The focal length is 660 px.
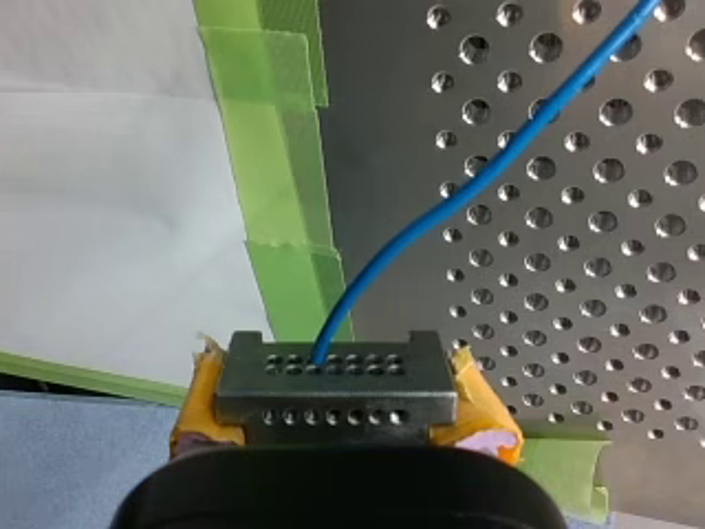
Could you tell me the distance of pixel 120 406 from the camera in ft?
1.44

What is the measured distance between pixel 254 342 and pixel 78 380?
14.31 inches

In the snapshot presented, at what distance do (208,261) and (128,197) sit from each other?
4.6cm

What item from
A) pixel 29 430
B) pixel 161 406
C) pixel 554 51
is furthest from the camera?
pixel 29 430

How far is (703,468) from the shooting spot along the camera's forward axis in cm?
29.6

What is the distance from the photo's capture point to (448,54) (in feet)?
0.68

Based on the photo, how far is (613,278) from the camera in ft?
0.80

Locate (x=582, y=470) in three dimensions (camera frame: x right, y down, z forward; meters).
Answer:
(0.105, 0.094, 0.307)

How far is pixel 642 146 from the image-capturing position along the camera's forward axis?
20.9cm

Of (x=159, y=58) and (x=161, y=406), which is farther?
(x=161, y=406)

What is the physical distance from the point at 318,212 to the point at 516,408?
0.14m

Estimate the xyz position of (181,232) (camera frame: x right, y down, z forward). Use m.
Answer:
(-0.079, -0.015, 0.303)

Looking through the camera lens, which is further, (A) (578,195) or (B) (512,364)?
(B) (512,364)

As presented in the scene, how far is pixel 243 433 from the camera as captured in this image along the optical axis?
0.373 feet

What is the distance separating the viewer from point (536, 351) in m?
0.28

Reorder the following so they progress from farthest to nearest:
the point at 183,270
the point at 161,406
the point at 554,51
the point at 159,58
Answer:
the point at 161,406 → the point at 183,270 → the point at 159,58 → the point at 554,51

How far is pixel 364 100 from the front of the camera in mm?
225

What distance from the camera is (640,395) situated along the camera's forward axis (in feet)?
0.91

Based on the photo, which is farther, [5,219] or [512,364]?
[5,219]

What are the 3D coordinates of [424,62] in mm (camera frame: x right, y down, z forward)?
(22, -63, 210)

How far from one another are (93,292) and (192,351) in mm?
64

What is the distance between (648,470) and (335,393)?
0.25 meters

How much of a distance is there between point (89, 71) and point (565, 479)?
274 mm
